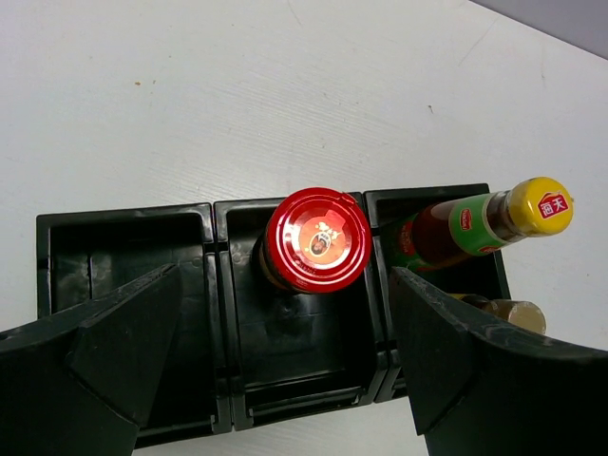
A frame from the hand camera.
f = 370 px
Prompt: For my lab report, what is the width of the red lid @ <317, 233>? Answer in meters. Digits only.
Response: 0.066

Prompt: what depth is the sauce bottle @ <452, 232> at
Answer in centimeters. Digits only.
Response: 25.6

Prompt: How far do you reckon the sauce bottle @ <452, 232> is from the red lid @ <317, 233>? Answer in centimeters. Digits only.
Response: 9.8

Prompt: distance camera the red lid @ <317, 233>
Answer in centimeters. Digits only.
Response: 22.9

